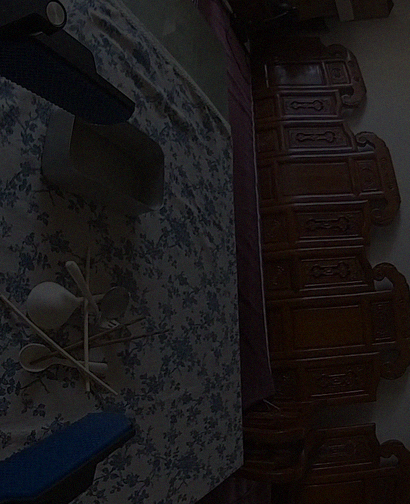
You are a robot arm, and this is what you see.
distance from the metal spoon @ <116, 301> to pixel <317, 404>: 115.9 centimetres
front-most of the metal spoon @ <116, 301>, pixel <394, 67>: the metal spoon @ <116, 301>
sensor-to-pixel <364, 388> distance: 132.9 centimetres
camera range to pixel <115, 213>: 53.5 centimetres
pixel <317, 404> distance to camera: 131.5 centimetres
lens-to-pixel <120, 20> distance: 58.3 centimetres
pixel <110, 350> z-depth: 48.1 centimetres
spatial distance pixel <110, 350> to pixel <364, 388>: 126.2 centimetres
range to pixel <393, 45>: 171.0 centimetres
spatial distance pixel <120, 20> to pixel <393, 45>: 193.7 centimetres
